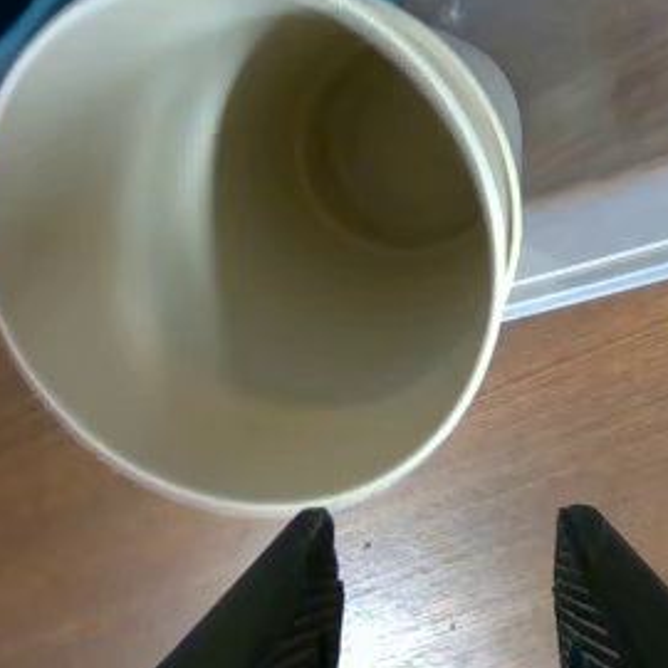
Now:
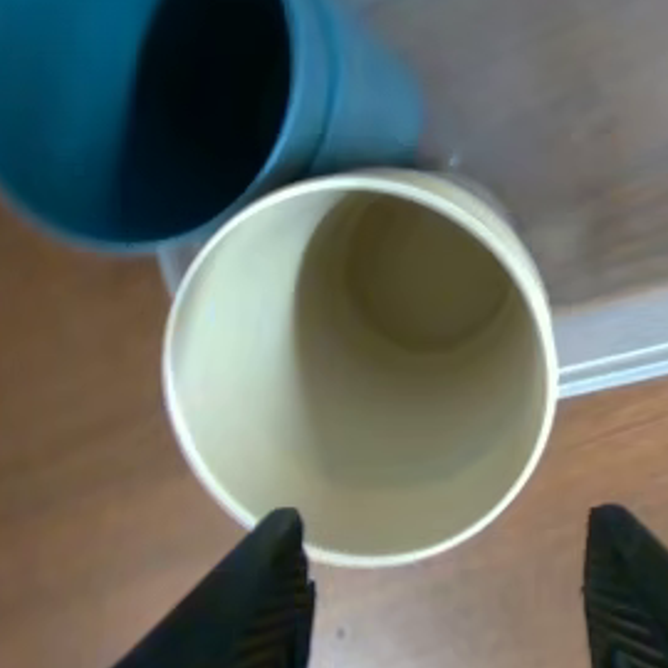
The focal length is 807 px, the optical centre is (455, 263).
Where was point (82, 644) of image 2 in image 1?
[107, 561]
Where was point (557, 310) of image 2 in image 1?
[588, 185]
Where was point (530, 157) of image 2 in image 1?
out of view
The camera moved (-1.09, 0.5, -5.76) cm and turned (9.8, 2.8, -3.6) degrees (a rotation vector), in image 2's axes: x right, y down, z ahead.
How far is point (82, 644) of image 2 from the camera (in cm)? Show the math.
In image 1: (107, 561)
Lens distortion: small
Without the rotation = (107, 561) rotated by (-9.8, -2.8, 3.6) degrees = (3, 713)
Disparity in x = 3 - 82 = -79 px
Pixels from centre = 3 - 455 = -452 px
Depth = (focal length * move right - pixels from centre * move ahead) / disparity = (807 * (-1.09) - (-452) * (-5.76)) / (-79) = (-879.63 - 2603.52) / (-79) = -3483.15 / (-79) = 44.1 cm
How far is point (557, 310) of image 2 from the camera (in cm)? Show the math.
In image 1: (588, 185)
Lens distortion: small
Without the rotation = (588, 185) rotated by (-9.8, -2.8, 3.6) degrees = (548, 331)
Disparity in y = 331 - 310 = 21 px
Pixels from centre = 331 - 263 = 68 px
Depth = (focal length * move down - pixels from centre * move ahead) / disparity = (807 * 0.5 - 68 * (-5.76)) / 21 = (403.5 - (-391.68)) / 21 = 795.18 / 21 = 37.9 cm
